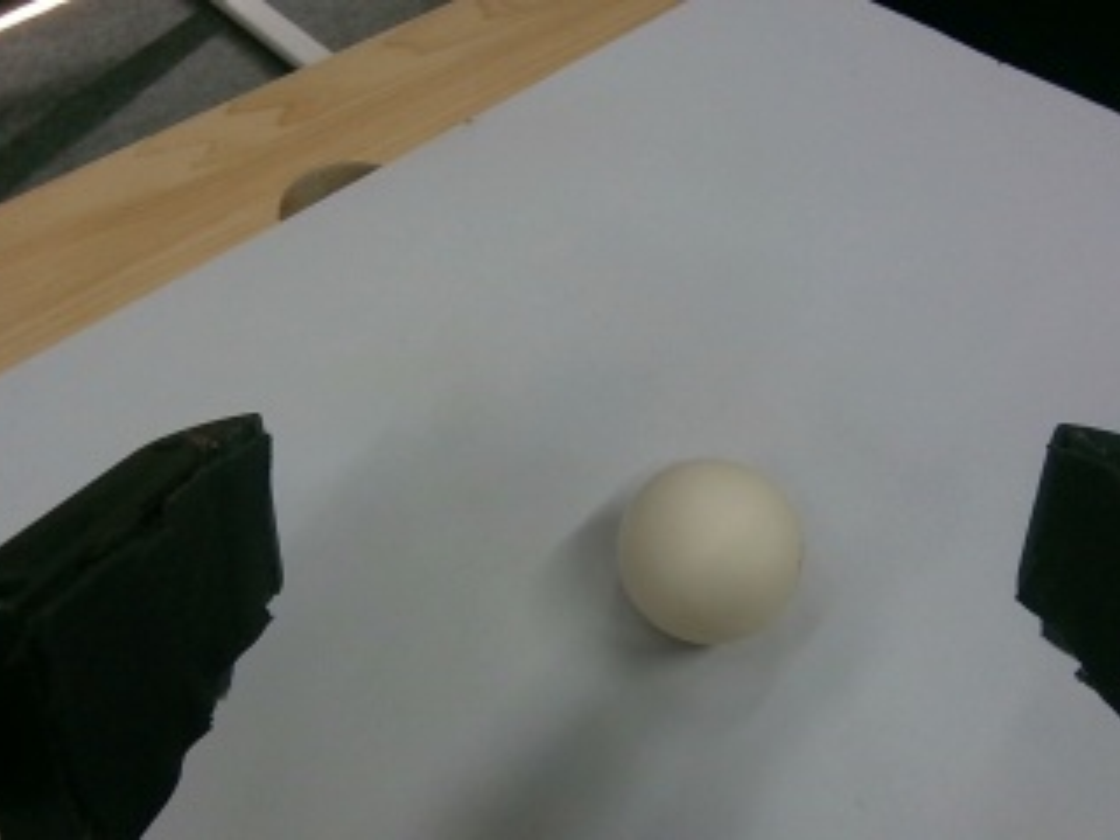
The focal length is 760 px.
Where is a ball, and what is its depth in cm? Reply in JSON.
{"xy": [712, 547], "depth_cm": 15.2}
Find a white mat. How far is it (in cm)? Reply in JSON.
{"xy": [887, 264], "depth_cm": 25.4}
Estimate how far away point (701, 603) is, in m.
0.155
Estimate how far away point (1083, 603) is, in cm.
7.2
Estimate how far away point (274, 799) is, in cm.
15.2
